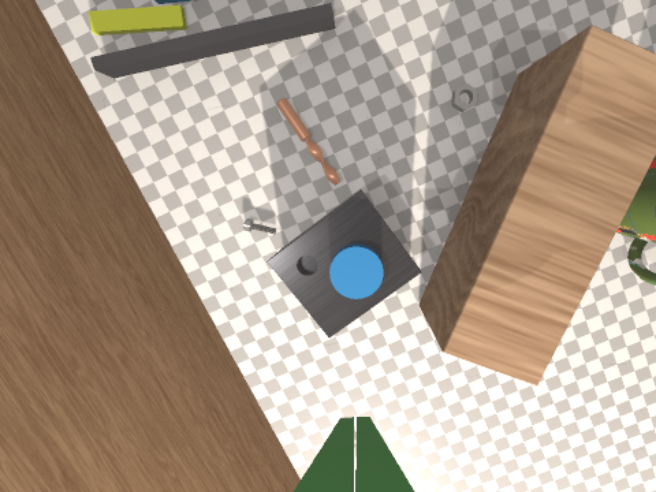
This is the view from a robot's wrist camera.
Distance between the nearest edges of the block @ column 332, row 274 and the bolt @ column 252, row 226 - 0.014 m
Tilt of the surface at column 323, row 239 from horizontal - 0°
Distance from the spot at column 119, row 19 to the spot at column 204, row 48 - 0.078 m
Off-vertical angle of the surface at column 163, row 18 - 90°
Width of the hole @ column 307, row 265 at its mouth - 0.016 m
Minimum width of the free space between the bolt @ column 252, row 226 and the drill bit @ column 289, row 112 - 0.066 m
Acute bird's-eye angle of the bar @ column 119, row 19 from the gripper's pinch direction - 3°
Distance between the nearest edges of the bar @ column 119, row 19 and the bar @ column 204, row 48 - 0.015 m
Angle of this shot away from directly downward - 11°
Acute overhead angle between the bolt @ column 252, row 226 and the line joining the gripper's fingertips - 14°
